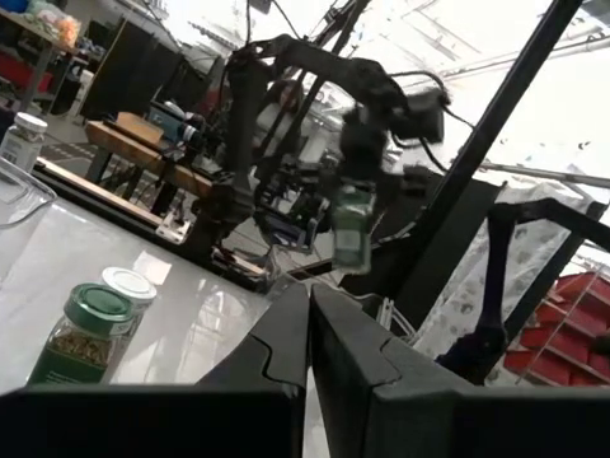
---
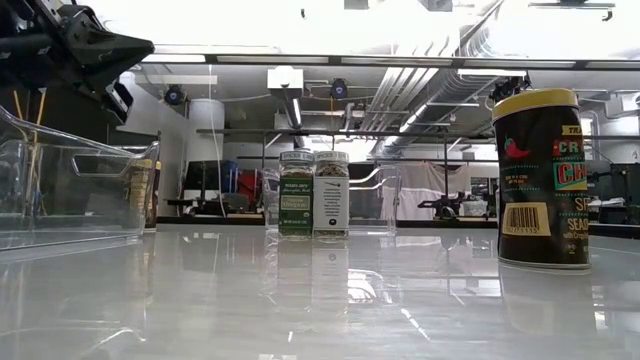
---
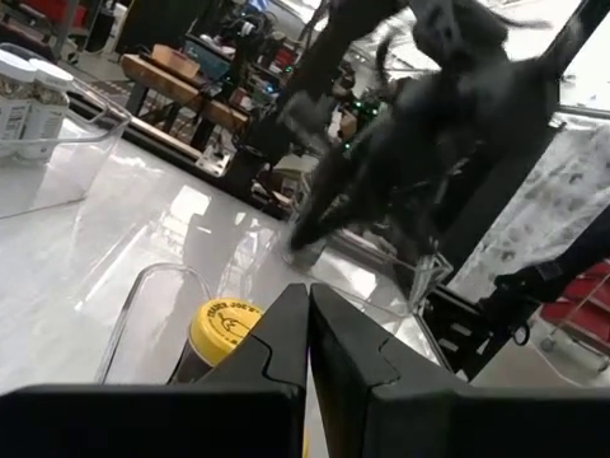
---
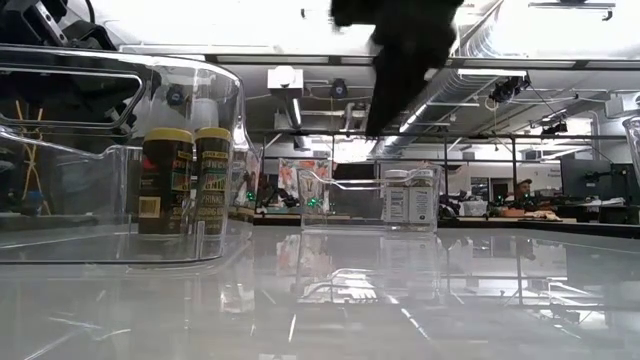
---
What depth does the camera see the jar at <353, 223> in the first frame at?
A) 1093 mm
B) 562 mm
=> B) 562 mm
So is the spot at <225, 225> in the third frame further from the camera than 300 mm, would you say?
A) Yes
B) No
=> A) Yes
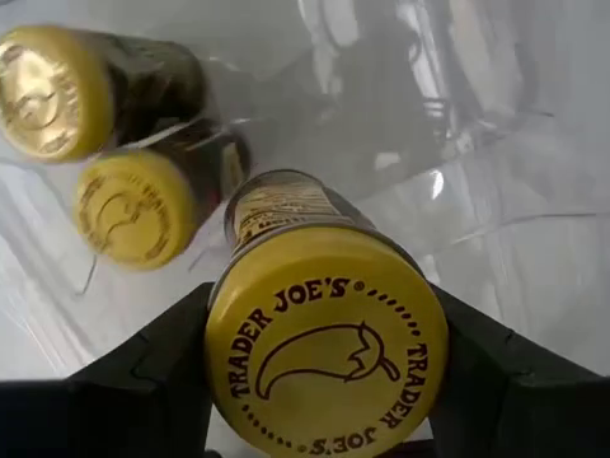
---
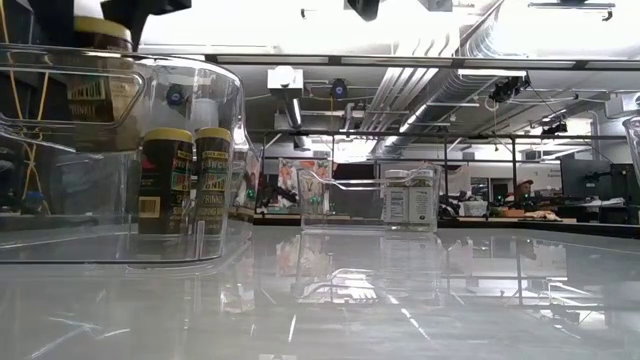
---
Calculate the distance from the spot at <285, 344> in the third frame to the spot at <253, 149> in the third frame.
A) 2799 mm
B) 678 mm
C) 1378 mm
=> B) 678 mm
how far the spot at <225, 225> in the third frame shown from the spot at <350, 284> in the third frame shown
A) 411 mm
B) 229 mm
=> B) 229 mm
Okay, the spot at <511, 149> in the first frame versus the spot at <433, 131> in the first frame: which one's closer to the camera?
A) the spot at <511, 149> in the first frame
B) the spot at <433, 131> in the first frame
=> B) the spot at <433, 131> in the first frame
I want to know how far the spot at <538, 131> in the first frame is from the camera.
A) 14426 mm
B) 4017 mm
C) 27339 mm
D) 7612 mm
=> B) 4017 mm
